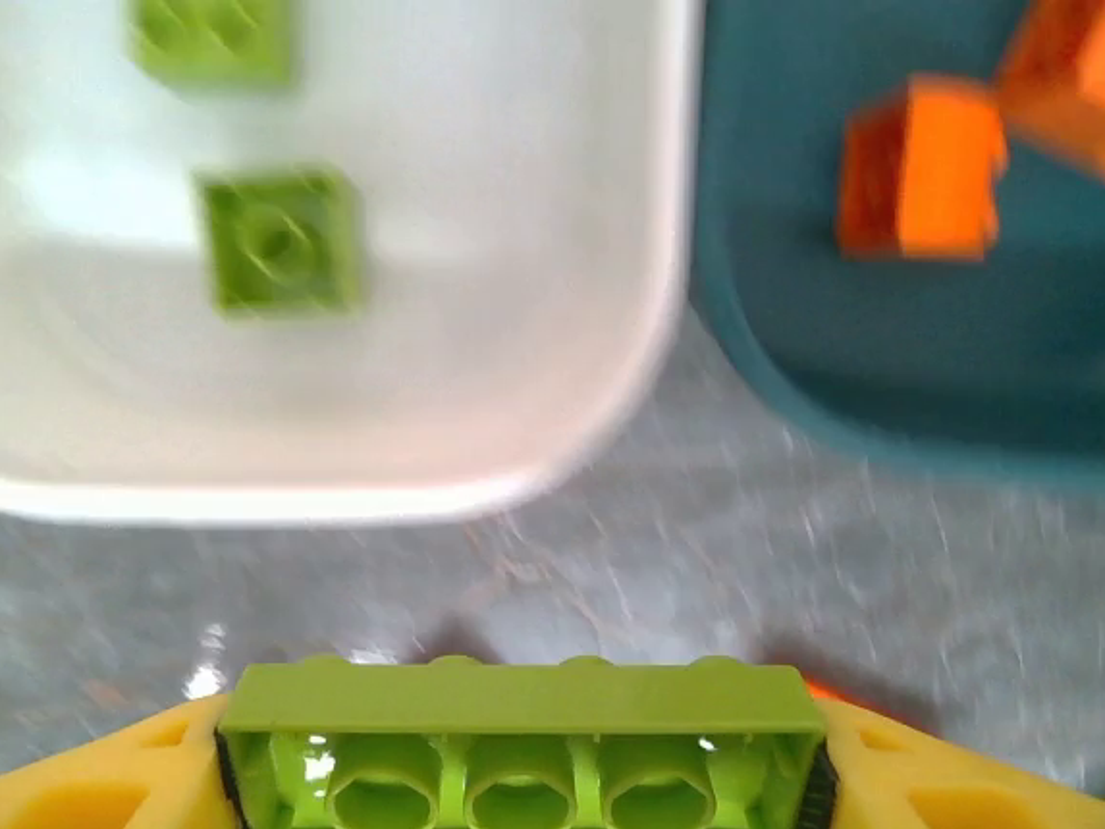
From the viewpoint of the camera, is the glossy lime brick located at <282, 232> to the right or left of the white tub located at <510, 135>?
left

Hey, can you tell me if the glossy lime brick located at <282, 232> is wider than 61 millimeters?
no

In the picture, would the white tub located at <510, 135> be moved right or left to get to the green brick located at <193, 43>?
left

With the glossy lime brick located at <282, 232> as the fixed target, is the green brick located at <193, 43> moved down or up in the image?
down

